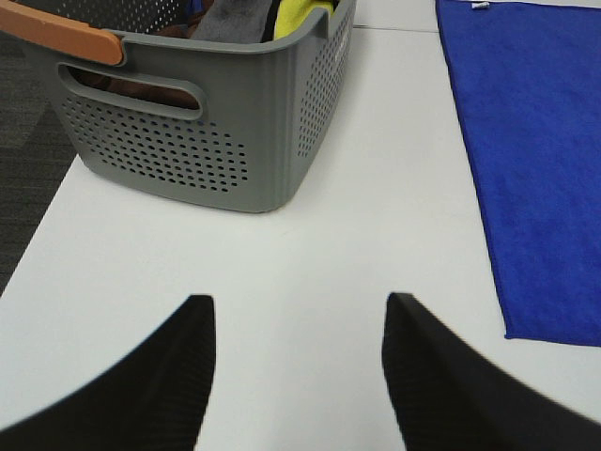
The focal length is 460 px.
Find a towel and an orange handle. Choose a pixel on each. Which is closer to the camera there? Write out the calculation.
Towel: pixel (524, 61), depth ≈ 60.8 cm
Orange handle: pixel (69, 37), depth ≈ 32.8 cm
Comparison: 32.8 < 60.8
Closer: orange handle
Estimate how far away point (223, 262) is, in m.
0.425
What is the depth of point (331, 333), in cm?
38.2
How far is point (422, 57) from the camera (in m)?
0.639
